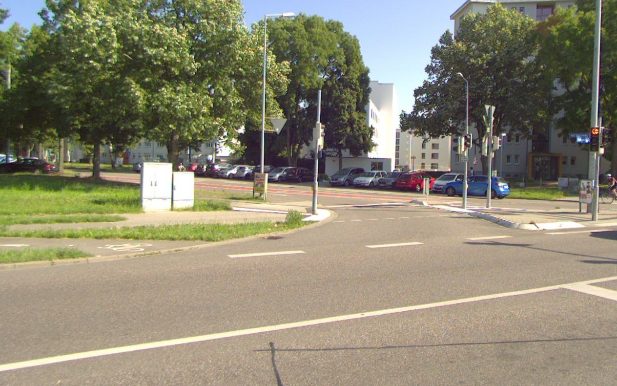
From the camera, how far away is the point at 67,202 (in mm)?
16001

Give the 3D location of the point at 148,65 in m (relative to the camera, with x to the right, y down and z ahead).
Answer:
(-8.93, -6.85, 26.72)

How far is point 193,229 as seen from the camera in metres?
10.8

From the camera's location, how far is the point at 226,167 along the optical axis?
180 feet

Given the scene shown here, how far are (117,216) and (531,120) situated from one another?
49.6 meters

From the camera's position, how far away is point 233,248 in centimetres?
873

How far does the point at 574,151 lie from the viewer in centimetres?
6082

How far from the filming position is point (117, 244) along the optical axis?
8829 mm

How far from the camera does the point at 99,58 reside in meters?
25.8

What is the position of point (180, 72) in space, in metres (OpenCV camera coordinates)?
(-6.44, -5.87, 24.16)

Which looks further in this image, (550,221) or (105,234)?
(550,221)

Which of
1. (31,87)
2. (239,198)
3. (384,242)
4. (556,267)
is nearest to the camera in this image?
(556,267)

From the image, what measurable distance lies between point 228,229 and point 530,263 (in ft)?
20.8

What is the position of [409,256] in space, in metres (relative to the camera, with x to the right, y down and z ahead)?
(1.75, 1.04, 8.30)

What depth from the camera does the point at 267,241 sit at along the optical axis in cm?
988

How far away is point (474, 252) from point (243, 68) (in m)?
20.8

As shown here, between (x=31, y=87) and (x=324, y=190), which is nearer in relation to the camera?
(x=324, y=190)

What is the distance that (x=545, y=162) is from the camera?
6306 centimetres

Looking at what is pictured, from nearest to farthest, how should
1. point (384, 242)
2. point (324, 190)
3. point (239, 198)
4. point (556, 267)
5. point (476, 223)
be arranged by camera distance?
point (556, 267), point (384, 242), point (476, 223), point (239, 198), point (324, 190)

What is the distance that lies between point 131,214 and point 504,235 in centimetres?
1041

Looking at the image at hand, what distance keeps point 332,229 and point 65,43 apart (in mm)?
17643

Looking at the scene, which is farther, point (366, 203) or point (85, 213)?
point (366, 203)

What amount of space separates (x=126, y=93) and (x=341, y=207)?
11.0 meters
